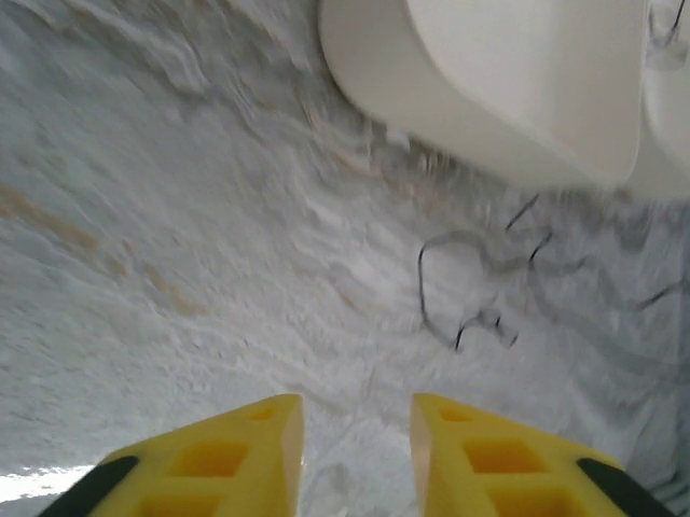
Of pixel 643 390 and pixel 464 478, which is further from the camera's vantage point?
pixel 643 390

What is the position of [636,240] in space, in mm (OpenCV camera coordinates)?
(350, -23, 512)

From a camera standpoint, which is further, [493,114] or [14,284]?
[493,114]

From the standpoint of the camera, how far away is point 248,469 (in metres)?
0.062

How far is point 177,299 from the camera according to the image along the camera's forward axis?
0.618 feet

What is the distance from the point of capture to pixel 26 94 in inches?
6.15

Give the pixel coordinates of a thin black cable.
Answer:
[421, 285]

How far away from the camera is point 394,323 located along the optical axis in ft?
0.878

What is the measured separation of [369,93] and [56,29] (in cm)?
13.7

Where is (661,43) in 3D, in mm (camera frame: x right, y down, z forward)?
(404, -280, 544)

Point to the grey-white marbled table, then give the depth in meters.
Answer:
[162,217], 0.185 meters

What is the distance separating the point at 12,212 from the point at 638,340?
60.9cm

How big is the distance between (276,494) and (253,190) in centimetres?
16.5

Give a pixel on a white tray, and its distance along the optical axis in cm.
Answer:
[507,97], 34.0 cm

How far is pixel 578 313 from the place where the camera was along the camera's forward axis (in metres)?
0.418

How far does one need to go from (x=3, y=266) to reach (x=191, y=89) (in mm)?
105

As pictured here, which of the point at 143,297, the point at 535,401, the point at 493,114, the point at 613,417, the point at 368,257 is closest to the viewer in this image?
the point at 143,297

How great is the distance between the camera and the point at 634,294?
507 millimetres

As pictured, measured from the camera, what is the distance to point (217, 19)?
0.658 feet

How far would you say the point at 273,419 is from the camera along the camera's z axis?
7.7 cm
